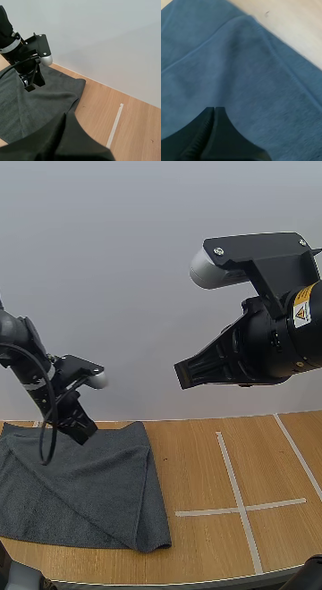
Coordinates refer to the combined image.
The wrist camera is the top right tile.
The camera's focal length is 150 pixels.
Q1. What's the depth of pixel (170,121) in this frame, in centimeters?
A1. 19.5 centimeters

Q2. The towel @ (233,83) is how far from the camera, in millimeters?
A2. 208 millimeters

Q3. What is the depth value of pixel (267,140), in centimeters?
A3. 20.7 centimeters

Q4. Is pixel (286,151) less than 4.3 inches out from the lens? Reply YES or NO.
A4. NO

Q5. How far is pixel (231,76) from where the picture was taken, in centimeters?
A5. 20.8 centimeters

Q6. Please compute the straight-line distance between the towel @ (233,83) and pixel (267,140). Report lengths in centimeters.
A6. 8.8 centimeters

